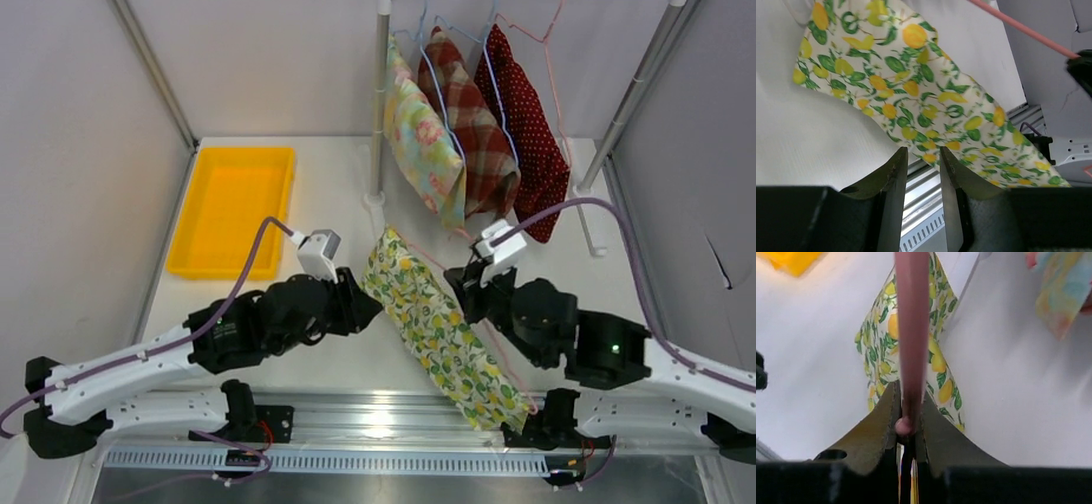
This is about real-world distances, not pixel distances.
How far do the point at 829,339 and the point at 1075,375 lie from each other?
408mm

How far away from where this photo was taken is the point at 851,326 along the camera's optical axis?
1.826 ft

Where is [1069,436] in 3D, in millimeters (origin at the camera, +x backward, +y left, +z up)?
(-463, -210, -85)

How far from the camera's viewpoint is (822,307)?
574 mm

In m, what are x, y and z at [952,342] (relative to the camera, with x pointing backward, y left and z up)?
(-0.534, -0.046, 0.058)

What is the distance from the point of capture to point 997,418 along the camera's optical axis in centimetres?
47.7

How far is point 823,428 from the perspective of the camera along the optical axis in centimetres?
47.3

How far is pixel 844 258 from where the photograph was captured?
62.9 cm

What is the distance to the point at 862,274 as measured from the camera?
61.1cm

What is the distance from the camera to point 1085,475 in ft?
0.134

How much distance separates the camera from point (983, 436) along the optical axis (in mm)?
464

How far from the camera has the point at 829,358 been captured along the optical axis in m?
0.528

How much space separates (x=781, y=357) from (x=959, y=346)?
30.0 centimetres

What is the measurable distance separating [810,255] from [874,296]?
14.6 centimetres

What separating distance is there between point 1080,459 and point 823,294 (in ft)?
1.657

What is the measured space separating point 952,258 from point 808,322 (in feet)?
0.987

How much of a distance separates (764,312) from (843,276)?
0.526 feet

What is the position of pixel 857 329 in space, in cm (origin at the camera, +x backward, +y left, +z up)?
(-55.3, 11.6, 8.4)
